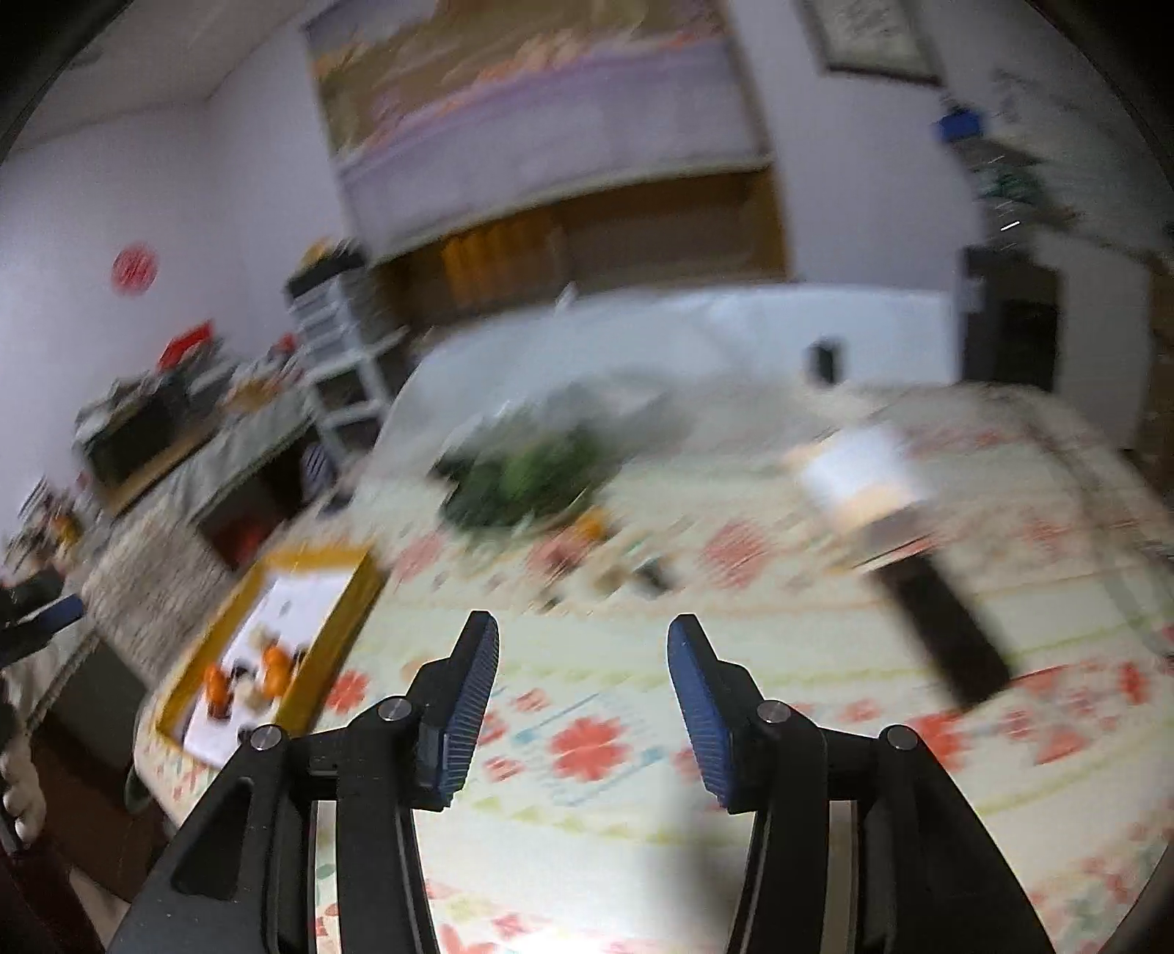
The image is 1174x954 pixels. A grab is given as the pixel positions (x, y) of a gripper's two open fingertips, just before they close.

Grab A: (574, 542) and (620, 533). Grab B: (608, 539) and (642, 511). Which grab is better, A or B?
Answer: A

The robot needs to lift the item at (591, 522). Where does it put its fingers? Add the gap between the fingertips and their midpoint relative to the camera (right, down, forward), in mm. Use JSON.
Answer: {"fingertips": [[574, 540], [619, 528]], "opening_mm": 49, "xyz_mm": [17, 29, 472]}

